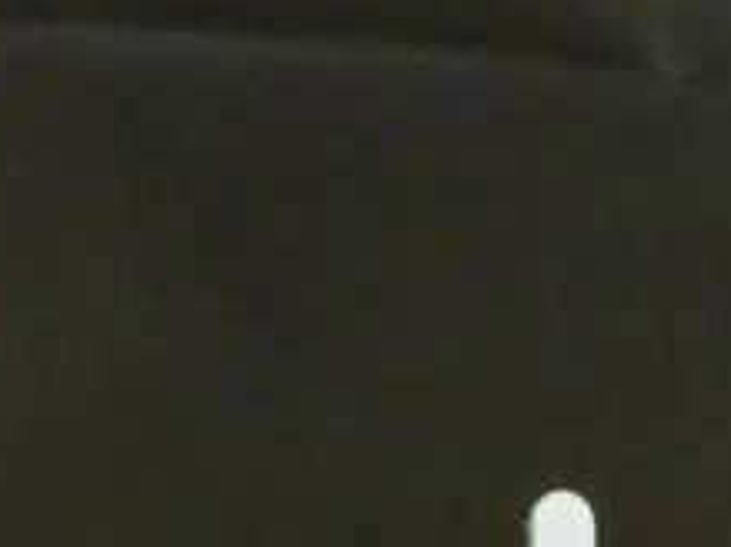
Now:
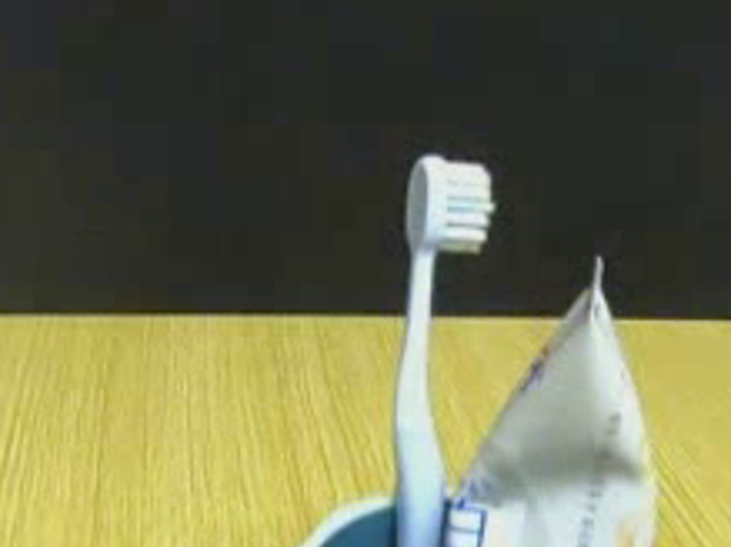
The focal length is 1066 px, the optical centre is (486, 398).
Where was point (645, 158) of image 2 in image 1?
[698, 478]
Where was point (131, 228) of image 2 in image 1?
out of view
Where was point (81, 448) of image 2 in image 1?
out of view
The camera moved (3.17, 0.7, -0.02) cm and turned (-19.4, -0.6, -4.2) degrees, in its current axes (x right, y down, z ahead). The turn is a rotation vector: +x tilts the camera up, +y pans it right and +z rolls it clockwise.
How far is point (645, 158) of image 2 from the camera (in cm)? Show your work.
Match in image 1: (698, 478)
Lens distortion: too large to triangulate
Depth by eye ≈ 53.0 cm
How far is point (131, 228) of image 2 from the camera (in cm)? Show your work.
Match in image 1: out of view, so can't triangulate
Depth by eye ≈ 48.7 cm
